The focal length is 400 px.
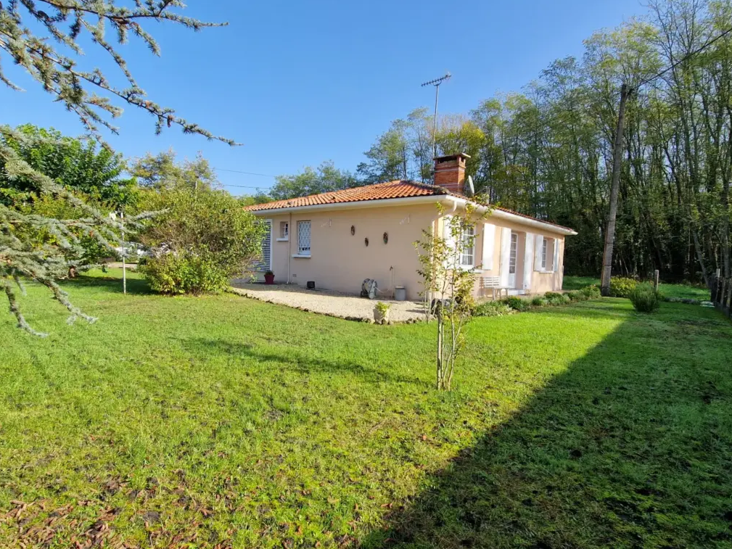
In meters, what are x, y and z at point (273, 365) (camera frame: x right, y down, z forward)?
(-1.03, 1.01, 4.46)

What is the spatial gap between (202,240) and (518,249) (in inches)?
396

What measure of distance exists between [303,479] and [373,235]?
30.1 ft

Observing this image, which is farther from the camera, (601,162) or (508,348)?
(601,162)

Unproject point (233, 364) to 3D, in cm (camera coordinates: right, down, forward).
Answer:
(-146, 100, 445)

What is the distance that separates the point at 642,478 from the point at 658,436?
0.75 m

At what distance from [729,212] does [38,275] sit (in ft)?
66.5

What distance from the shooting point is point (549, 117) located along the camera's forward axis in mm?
21894

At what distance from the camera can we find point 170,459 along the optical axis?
248cm

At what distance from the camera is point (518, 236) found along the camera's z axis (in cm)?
1367

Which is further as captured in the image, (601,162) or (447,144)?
(447,144)

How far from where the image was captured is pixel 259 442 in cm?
270

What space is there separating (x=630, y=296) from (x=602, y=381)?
753 centimetres

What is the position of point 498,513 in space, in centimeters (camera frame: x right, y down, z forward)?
(68, 122, 199)

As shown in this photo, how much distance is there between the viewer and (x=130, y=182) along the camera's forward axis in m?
19.0

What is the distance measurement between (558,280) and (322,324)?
13.0 meters

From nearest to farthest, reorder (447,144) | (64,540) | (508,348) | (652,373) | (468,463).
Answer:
(64,540)
(468,463)
(652,373)
(508,348)
(447,144)

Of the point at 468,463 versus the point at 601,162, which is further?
the point at 601,162

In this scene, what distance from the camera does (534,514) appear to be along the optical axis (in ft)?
6.50

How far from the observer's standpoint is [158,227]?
9418 mm

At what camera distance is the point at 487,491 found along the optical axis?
2.19 m

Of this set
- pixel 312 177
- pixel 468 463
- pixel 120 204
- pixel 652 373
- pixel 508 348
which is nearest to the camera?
pixel 468 463

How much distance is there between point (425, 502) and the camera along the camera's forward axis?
2100 millimetres
